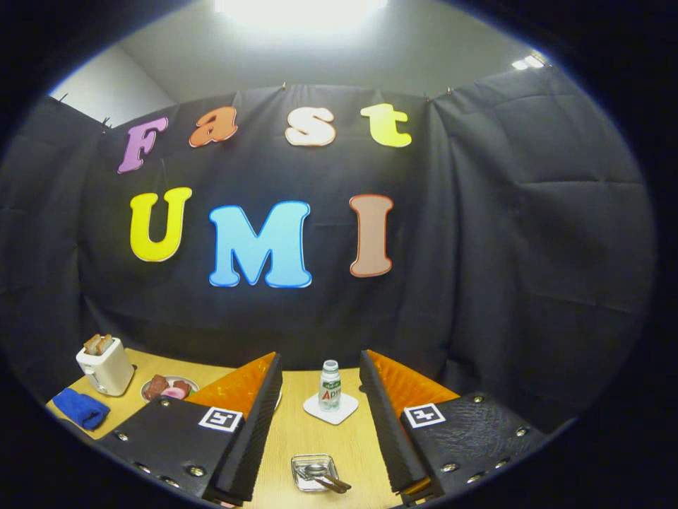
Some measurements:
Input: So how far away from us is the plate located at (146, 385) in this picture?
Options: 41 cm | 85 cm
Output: 41 cm
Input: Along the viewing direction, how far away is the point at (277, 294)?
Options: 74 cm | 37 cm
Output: 74 cm
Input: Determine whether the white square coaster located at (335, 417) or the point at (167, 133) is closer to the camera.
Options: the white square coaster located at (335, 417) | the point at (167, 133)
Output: the white square coaster located at (335, 417)
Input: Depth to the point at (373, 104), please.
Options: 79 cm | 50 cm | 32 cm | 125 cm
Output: 79 cm
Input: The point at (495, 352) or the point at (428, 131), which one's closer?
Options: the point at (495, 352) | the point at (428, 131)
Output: the point at (495, 352)
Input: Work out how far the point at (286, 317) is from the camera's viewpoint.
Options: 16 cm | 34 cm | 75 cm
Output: 75 cm
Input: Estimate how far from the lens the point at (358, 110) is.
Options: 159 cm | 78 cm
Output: 78 cm
